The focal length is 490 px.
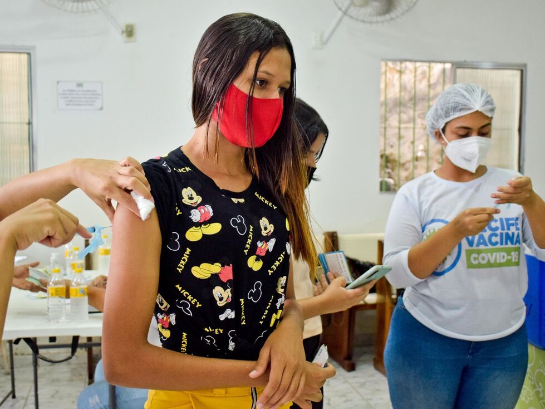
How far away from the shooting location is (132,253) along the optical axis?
0.87 meters

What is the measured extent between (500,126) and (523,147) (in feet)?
0.95

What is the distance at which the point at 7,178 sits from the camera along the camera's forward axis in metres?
3.98

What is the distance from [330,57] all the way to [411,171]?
127 cm

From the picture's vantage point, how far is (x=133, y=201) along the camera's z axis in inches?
34.2

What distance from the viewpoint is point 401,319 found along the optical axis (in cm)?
170

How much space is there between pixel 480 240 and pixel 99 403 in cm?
160

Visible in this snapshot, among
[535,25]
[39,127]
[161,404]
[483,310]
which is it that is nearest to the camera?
[161,404]

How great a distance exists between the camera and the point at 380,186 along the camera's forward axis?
178 inches

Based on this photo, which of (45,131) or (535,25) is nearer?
(45,131)

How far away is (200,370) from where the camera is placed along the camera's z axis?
0.94m

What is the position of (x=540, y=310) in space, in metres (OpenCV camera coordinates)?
(1.01, 0.40, 1.88)

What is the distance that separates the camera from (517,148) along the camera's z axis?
4764 mm

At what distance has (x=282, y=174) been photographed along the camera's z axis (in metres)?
1.17

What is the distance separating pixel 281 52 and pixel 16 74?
366 centimetres

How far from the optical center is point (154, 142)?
415cm

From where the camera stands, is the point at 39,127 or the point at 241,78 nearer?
the point at 241,78

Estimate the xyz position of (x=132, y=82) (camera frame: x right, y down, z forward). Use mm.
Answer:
(-1171, -1015, 4077)

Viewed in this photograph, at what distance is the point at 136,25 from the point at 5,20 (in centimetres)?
101

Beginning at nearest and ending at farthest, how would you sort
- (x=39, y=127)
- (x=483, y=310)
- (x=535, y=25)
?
(x=483, y=310) → (x=39, y=127) → (x=535, y=25)

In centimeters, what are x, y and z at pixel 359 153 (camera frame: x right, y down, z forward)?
(79, -46, 445)

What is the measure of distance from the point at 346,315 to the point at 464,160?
227 centimetres
